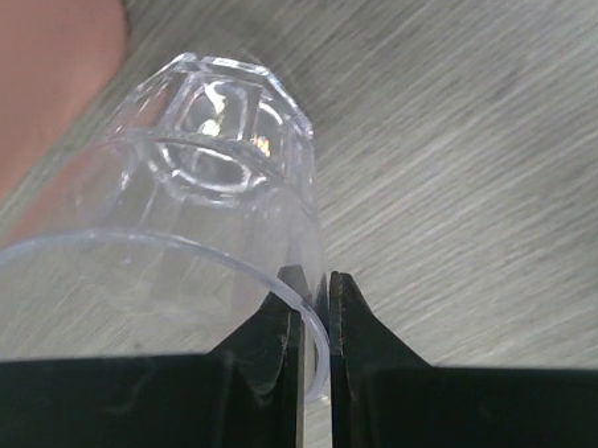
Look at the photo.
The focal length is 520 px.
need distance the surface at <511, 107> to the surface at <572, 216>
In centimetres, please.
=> roughly 5.0 centimetres
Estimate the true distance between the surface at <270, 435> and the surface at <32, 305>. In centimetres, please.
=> roughly 25.4 centimetres
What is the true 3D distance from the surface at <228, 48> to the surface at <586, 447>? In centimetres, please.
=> roughly 16.7 centimetres
